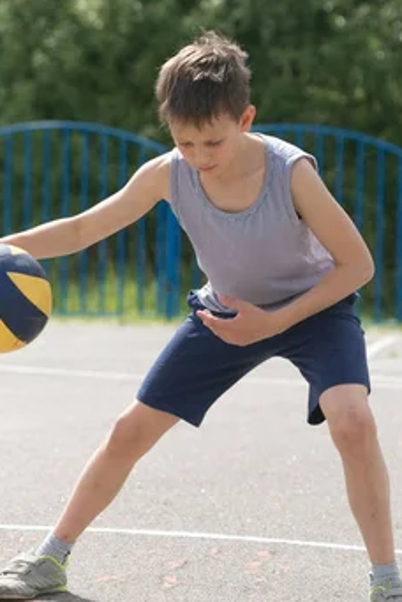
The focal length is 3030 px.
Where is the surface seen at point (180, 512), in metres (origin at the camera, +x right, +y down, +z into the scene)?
(-0.08, 0.78, 11.22)

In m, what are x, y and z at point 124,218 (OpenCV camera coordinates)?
(-0.22, -0.24, 8.86)

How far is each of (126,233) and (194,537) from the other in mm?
21738

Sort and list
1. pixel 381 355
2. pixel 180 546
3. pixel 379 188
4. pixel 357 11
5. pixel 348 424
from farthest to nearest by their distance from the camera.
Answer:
pixel 357 11 > pixel 379 188 > pixel 381 355 > pixel 180 546 > pixel 348 424

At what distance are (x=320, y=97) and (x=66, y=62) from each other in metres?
2.90

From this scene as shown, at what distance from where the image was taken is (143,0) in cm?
3304

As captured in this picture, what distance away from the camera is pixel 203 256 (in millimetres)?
8644

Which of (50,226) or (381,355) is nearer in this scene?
(50,226)

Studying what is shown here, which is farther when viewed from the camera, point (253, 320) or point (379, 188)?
point (379, 188)

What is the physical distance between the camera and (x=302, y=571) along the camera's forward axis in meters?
9.58

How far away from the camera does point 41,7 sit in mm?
34774

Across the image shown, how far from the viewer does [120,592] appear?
905 centimetres

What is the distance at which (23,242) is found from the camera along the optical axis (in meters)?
9.04

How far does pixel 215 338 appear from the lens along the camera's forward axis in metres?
8.76

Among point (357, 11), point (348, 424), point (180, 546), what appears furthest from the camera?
point (357, 11)

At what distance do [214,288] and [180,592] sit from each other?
94 centimetres

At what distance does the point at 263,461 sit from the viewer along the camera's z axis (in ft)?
43.7

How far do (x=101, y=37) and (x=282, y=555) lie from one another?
2390cm

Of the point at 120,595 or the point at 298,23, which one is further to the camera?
the point at 298,23

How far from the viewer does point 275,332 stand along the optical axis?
833cm

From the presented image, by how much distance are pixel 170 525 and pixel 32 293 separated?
202cm

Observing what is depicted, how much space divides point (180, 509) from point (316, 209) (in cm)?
320

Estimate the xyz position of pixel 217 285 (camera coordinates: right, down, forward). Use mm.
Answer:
(48, -46, 8696)
